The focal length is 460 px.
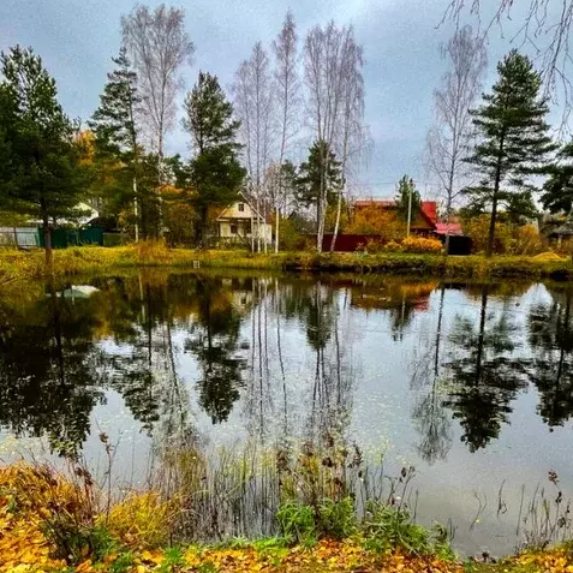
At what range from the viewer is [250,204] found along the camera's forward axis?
1498 inches

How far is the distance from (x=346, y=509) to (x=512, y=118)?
105 ft

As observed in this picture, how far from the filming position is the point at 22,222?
37046mm

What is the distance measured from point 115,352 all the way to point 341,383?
5829 millimetres

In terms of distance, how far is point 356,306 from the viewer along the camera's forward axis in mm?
18932

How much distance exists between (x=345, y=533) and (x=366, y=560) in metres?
0.53

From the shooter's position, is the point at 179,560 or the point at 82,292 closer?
the point at 179,560

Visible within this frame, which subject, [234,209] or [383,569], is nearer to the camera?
[383,569]

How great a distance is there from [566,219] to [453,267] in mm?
12285

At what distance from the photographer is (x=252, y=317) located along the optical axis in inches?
644

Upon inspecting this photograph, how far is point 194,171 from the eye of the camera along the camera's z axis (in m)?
35.3

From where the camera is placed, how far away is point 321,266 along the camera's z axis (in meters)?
32.5

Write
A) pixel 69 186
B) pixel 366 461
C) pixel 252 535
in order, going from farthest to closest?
pixel 69 186 → pixel 366 461 → pixel 252 535

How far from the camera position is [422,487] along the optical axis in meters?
5.15

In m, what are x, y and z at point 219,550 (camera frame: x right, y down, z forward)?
(-0.58, 2.30, 3.77)

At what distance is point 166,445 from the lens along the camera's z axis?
6.38 meters

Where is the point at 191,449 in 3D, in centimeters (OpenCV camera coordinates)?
(-128, 224, 612)

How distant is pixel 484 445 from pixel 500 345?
7119 mm

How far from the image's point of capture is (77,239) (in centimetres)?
3723

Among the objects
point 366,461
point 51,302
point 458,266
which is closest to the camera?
point 366,461

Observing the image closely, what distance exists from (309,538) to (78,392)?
6257 millimetres

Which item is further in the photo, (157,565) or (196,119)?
(196,119)

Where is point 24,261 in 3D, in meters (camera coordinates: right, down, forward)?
(-13.58, -1.12, 25.47)
